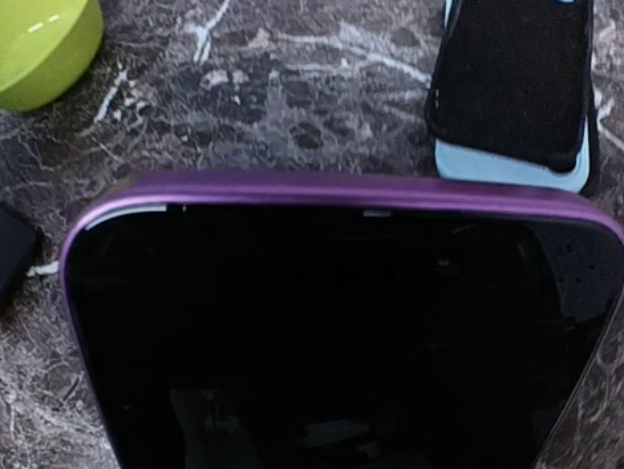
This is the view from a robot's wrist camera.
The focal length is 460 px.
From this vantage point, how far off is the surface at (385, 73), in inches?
9.3in
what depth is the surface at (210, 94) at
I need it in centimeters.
24.7cm
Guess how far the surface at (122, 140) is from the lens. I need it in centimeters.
24.7cm
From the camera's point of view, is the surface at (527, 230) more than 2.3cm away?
yep
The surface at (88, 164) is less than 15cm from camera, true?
nope
